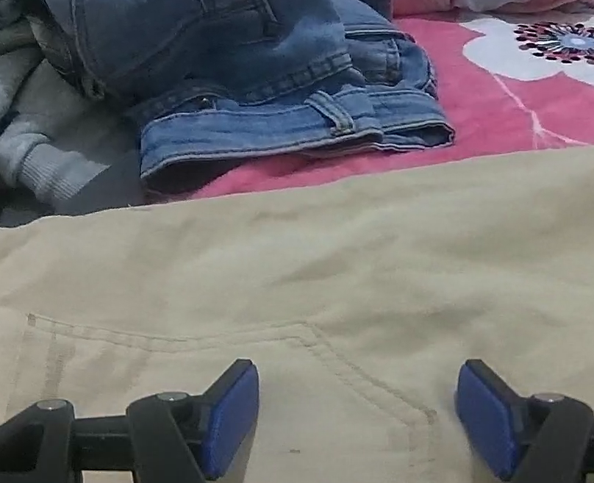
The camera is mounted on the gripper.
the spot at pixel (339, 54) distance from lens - 32.8 centimetres
